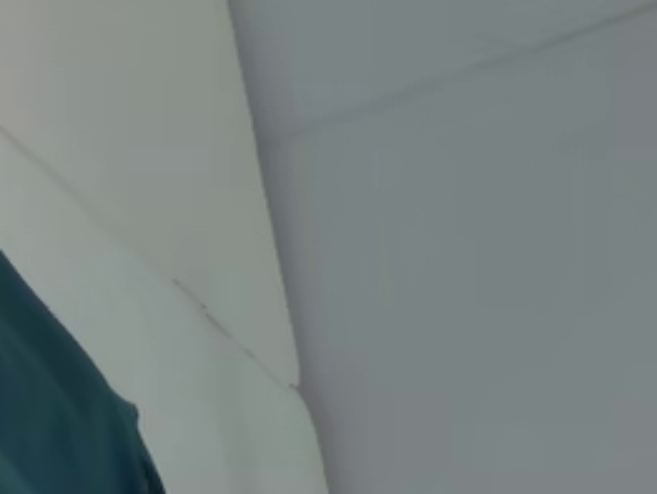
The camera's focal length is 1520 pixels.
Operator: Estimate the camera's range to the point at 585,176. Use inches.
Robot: 38.3 inches.
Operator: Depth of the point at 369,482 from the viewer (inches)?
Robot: Looks like 37.6 inches.
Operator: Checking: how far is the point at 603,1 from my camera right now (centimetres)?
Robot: That's 100.3 centimetres.
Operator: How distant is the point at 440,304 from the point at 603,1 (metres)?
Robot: Estimated: 0.224 metres.
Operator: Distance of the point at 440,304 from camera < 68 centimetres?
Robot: no
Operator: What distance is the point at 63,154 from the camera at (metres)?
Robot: The camera is 0.659 metres from the point at 63,154.
